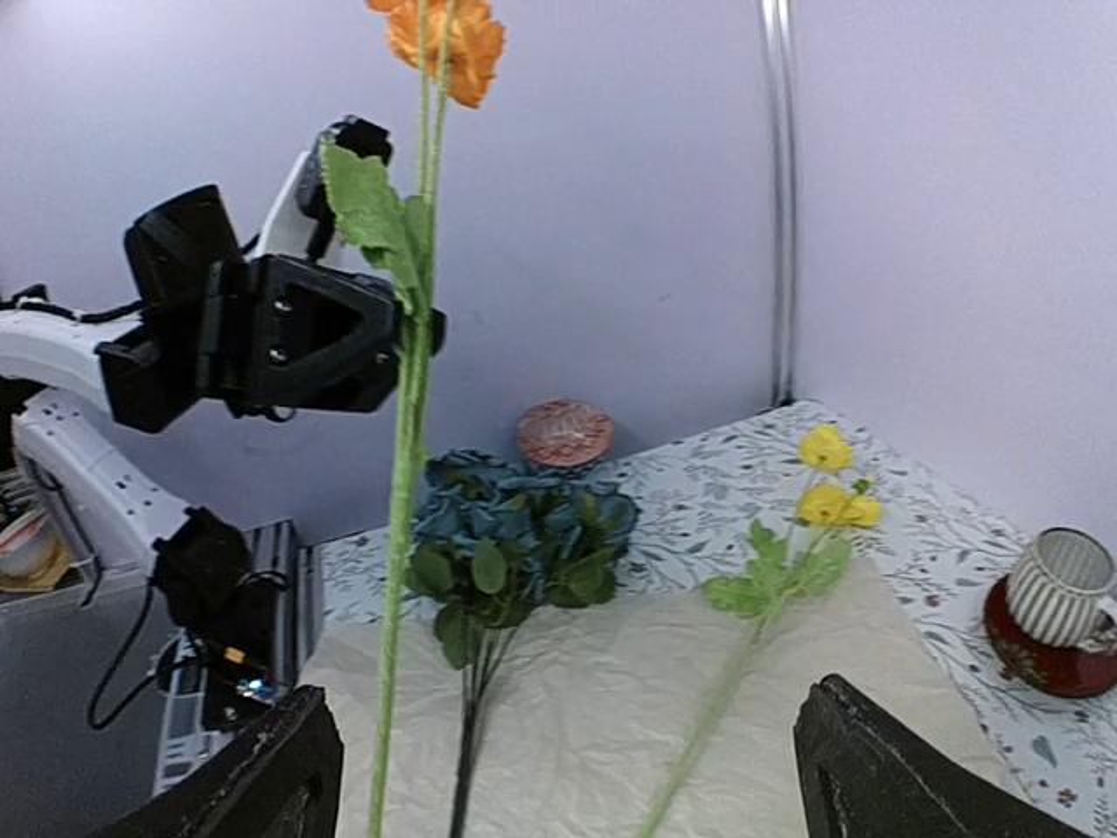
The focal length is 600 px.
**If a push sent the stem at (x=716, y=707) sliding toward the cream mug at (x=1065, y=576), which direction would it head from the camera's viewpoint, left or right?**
right

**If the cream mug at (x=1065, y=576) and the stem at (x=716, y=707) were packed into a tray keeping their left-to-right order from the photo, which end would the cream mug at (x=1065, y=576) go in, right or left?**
right

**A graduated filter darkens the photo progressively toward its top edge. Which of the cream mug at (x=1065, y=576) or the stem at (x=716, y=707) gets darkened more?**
the cream mug

